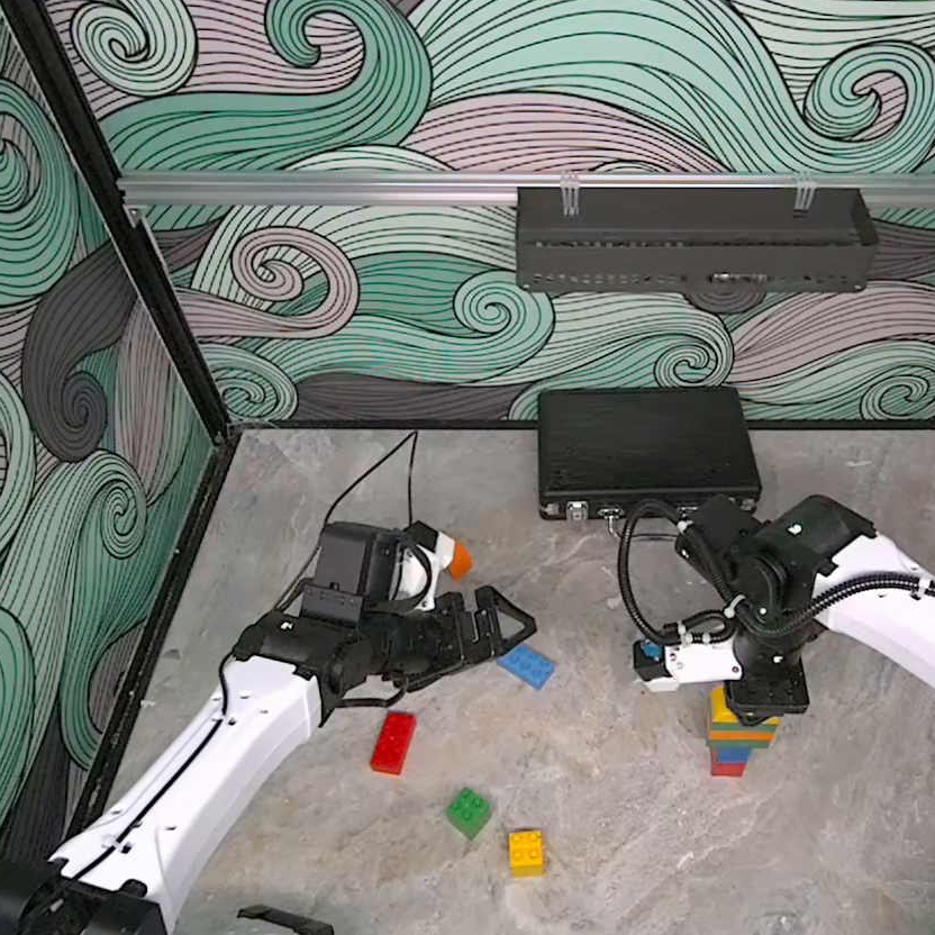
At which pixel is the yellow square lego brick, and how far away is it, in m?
(526, 850), 0.807 m
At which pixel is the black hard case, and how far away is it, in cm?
(597, 452), 113.4 cm
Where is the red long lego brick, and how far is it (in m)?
(398, 729), 0.909 m
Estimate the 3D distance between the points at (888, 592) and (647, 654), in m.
0.248
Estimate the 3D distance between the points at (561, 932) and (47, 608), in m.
0.642
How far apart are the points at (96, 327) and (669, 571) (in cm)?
76.3
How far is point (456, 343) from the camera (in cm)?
117.3
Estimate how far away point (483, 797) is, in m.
0.876
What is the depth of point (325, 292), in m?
1.108
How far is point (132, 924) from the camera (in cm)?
40.0
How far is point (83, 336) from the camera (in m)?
0.946
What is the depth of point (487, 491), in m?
1.155
